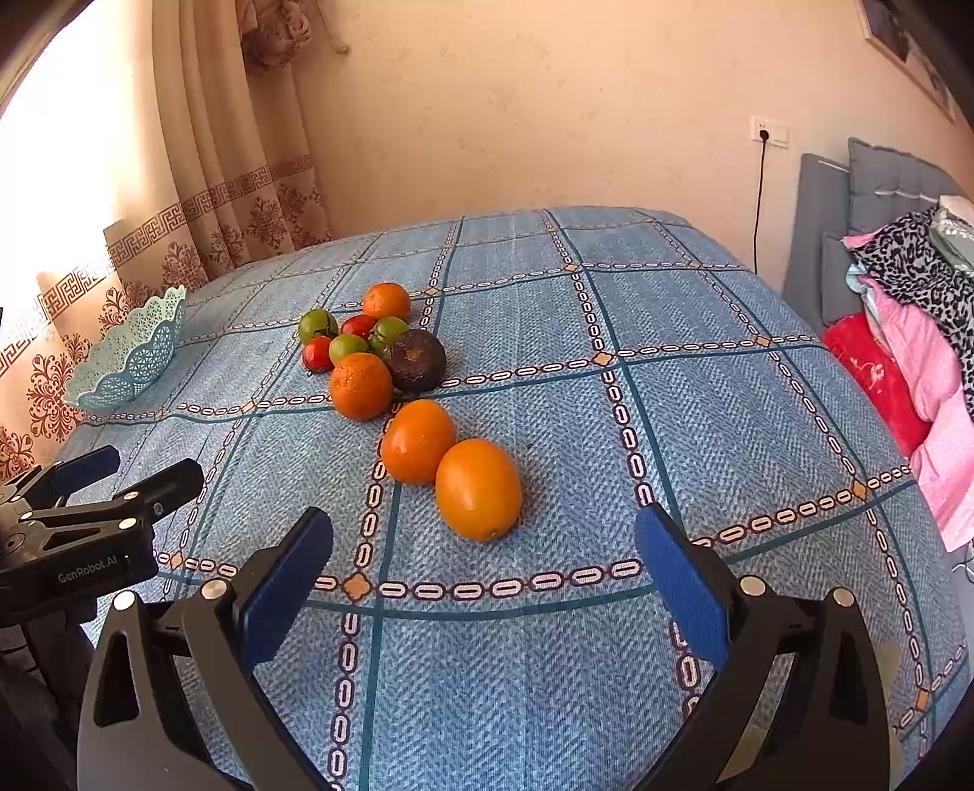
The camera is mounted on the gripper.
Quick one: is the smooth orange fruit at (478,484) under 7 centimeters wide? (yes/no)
yes

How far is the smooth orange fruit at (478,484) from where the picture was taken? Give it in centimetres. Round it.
14 centimeters

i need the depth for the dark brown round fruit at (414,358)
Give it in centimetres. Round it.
22 centimeters

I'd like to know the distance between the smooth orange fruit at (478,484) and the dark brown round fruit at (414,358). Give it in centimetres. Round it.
11 centimeters

